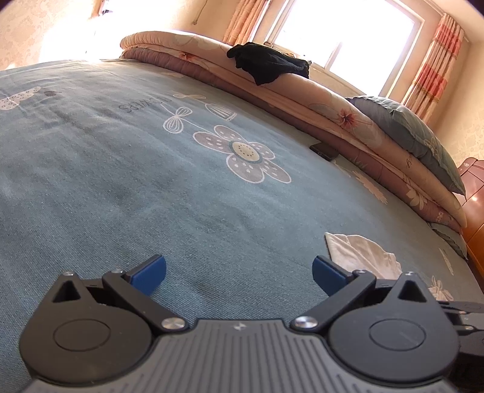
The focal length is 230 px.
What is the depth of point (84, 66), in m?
0.464
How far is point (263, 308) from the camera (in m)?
0.161
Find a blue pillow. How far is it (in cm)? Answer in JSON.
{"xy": [411, 133], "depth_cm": 62.7}
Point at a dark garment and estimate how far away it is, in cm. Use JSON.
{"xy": [266, 62], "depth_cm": 64.7}
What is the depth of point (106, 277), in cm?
8.2
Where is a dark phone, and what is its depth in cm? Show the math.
Position in the image: (325, 150)
Endpoints: (314, 144), (336, 158)
Size in pixels = √((336 - 314)² + (158 - 144)²) = 26 px
Real size ≈ 8.2 cm
Distance from the camera = focal length · real size / size in pixels = 230 · 8.2 / 26 = 72.5 cm
